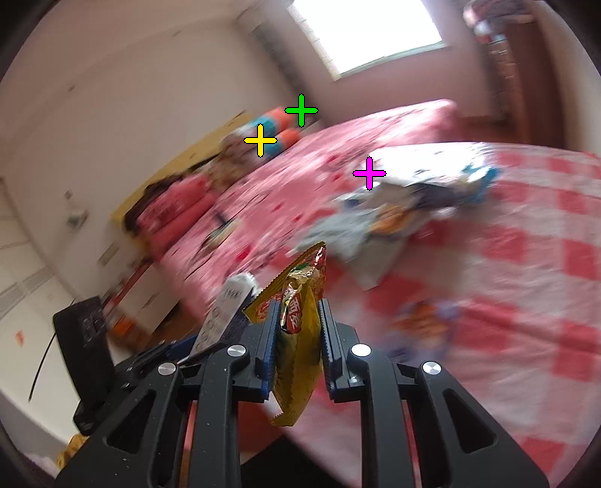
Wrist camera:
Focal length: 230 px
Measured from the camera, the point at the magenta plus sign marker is 0.49 metres away.
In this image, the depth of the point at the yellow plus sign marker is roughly 1.88 metres.
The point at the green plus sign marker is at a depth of 2.77 metres.
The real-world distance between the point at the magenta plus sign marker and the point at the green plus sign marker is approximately 2.87 metres.
